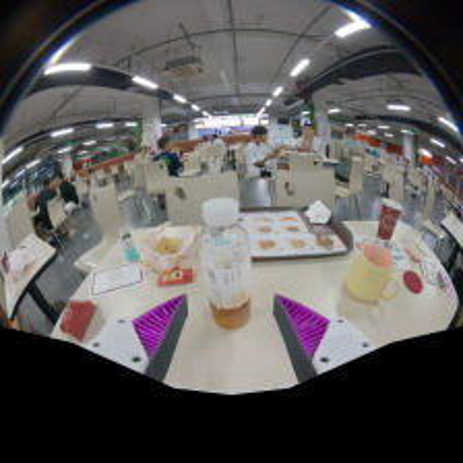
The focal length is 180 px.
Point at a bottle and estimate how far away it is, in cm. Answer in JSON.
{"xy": [224, 244], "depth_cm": 20.0}
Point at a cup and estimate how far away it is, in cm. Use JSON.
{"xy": [371, 273], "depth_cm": 24.4}
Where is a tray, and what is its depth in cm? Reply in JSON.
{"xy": [337, 228], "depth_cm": 49.2}
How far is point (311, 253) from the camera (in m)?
0.42
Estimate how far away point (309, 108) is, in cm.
547.9
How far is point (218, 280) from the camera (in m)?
0.22
